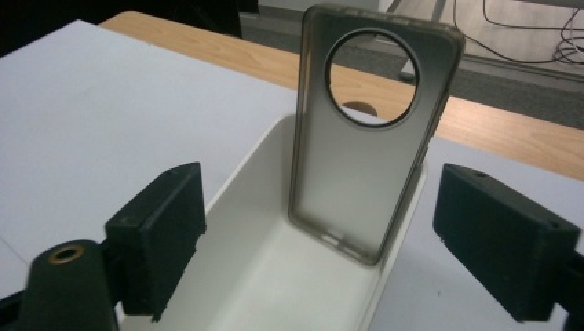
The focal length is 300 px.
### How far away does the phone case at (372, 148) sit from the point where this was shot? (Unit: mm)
178mm.

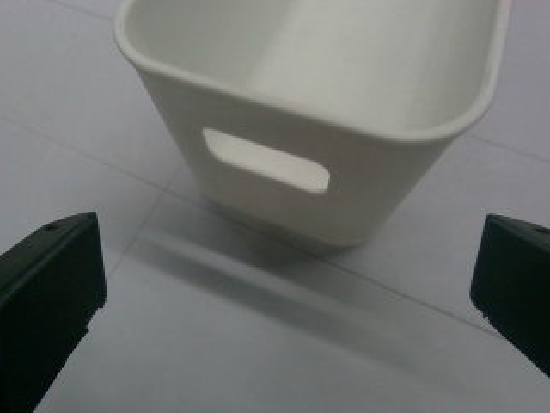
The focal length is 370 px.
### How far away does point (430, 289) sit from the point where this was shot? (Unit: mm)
167mm.

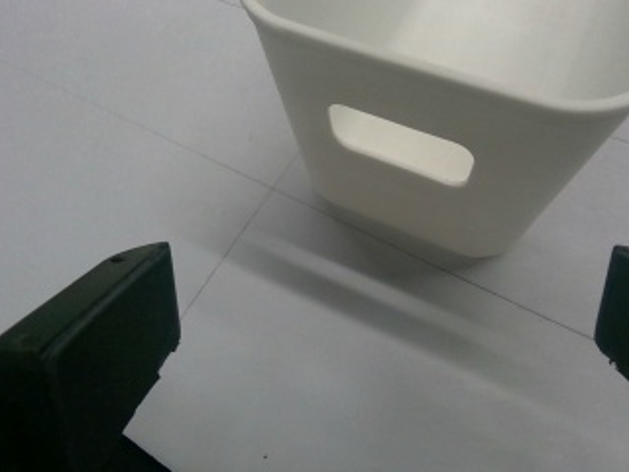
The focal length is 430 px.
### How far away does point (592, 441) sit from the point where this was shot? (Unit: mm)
136mm.

